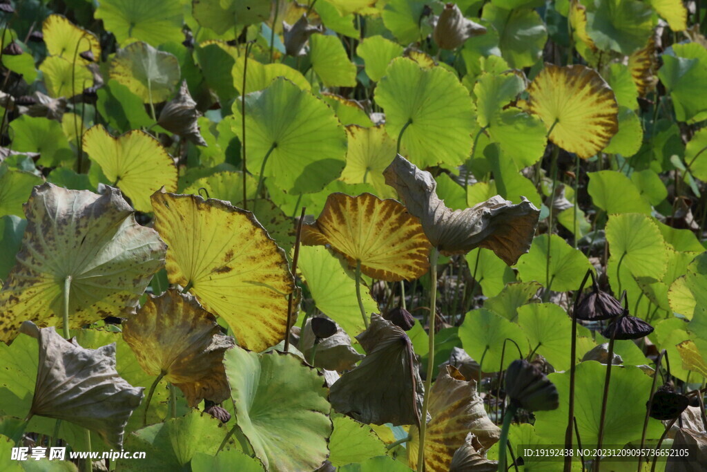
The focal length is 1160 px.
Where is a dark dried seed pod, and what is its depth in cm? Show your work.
Pixel: (530, 387)
Edges: (507, 367), (555, 408)
Size in pixels = sqrt((555 - 507)^2 + (408 - 367)^2) = 63 px
Actual size: about 8.4 cm
Depth = focal length * actual size / size in pixels = 1160 * 8.4 / 63 = 154.7 cm
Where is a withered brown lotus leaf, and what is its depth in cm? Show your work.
Pixel: (467, 222)
Edges: (386, 182), (530, 243)
Size in pixels = sqrt((530 - 386)^2 + (243 - 182)^2) = 156 px
Actual size: about 25.4 cm
Depth = focal length * actual size / size in pixels = 1160 * 25.4 / 156 = 188.9 cm
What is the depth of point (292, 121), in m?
2.523
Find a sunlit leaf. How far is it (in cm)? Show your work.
Pixel: (366, 245)
Edges: (320, 214), (428, 258)
Size in pixels = sqrt((428 - 320)^2 + (258 - 214)^2) = 117 px
Actual size: about 20.9 cm
Depth = focal length * actual size / size in pixels = 1160 * 20.9 / 117 = 207.2 cm
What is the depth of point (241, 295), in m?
1.906
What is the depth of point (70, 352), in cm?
160.3
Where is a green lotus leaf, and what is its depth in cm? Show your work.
Pixel: (592, 401)
Edges: (535, 413), (647, 401)
Size in pixels = sqrt((647 - 535)^2 + (413 - 401)^2) = 113 px
Actual size: about 20.7 cm
Depth = focal length * actual size / size in pixels = 1160 * 20.7 / 113 = 212.5 cm
